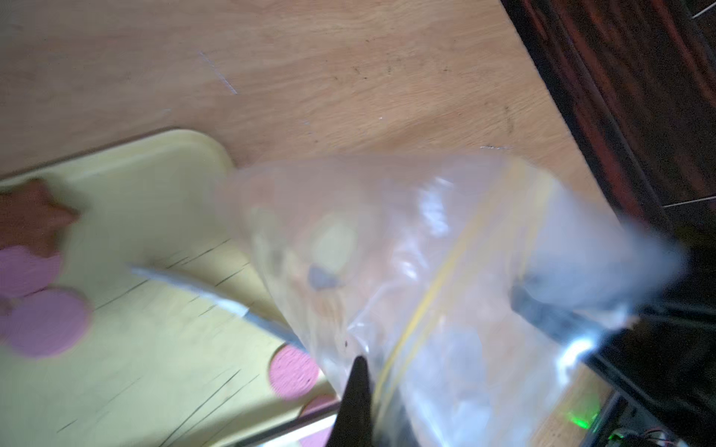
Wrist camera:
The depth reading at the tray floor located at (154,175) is 21.1 centimetres.
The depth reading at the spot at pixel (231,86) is 24.9 centimetres.
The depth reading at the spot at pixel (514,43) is 42.6 centimetres.
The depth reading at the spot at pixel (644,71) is 35.8 centimetres.
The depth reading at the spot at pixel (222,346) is 20.6 centimetres.
